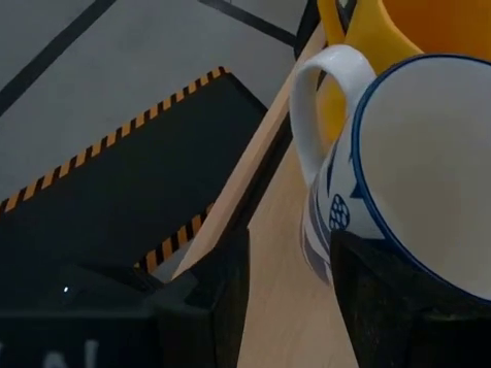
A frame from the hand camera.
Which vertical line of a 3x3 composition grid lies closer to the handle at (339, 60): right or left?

Right

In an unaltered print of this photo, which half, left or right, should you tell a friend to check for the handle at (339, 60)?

Right

